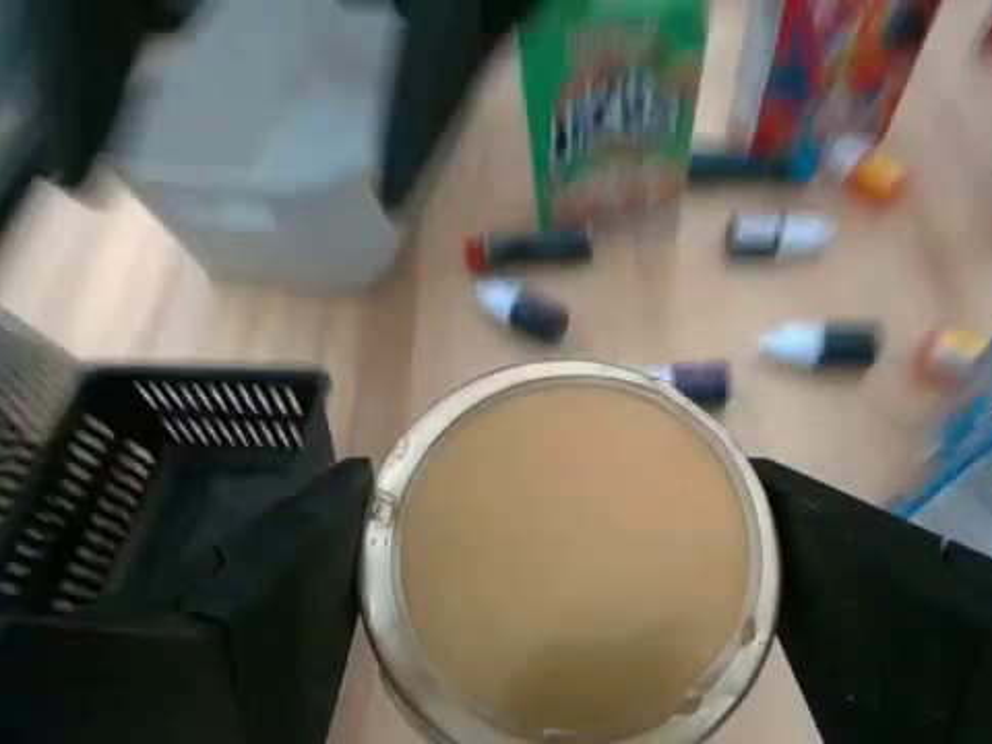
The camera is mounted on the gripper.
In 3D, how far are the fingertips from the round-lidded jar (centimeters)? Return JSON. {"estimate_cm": 2.2}
